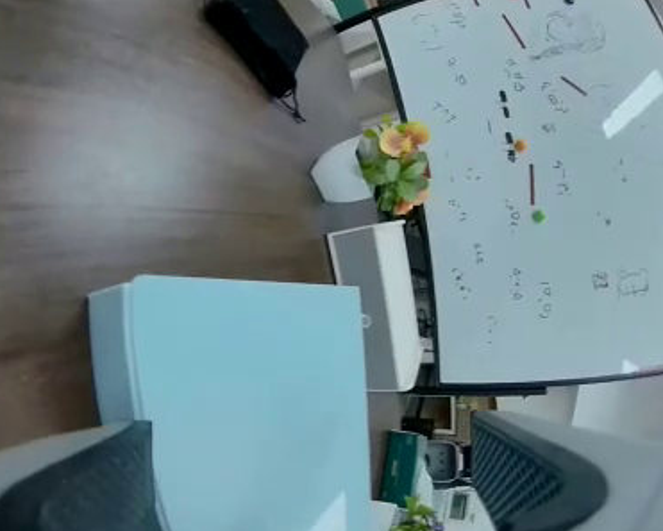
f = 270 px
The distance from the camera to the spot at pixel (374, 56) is 256.6 cm.
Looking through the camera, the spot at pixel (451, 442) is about 173.9 cm away.
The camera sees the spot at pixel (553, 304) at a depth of 61.0 cm.
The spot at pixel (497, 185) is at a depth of 64.9 cm.
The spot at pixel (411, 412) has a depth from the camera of 378.1 cm.
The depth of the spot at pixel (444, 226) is 72.2 cm.
